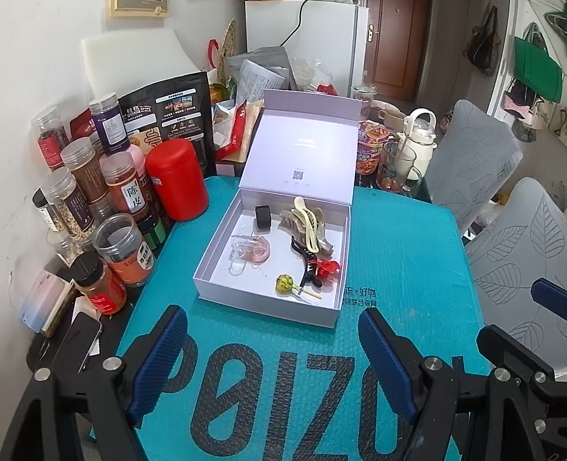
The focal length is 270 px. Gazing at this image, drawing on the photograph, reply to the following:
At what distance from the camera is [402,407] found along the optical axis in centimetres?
6.3

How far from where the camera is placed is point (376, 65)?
3.204 m

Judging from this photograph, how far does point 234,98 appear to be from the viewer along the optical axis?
28.93 inches

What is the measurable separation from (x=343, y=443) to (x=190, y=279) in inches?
14.22

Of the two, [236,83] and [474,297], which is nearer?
[474,297]

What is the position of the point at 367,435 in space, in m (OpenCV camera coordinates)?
(0.118, 0.275, 0.268)

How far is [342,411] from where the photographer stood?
0.296 meters

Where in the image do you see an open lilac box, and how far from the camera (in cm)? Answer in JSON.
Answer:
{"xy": [211, 286], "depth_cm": 38.1}

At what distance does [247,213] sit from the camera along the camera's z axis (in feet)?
1.808

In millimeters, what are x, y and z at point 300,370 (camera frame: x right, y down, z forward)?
(26, 198, 341)

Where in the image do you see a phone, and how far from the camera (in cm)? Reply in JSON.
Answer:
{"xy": [79, 336], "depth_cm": 33.9}

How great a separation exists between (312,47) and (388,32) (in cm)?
308.9

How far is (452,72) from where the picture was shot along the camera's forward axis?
2249mm

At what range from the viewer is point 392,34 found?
278.2 centimetres

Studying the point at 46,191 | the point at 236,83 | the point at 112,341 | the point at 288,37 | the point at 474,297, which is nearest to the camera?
the point at 46,191

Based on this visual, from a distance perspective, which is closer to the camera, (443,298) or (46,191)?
(46,191)

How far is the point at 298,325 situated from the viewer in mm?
389

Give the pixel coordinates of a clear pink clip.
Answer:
(252, 250)

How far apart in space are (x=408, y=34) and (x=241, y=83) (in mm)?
3666

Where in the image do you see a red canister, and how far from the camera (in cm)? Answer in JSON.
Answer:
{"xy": [178, 178], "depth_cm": 46.7}

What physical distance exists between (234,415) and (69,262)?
416 millimetres

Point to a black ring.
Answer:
(263,218)

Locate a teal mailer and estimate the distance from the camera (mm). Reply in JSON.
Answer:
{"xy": [272, 399], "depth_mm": 309}
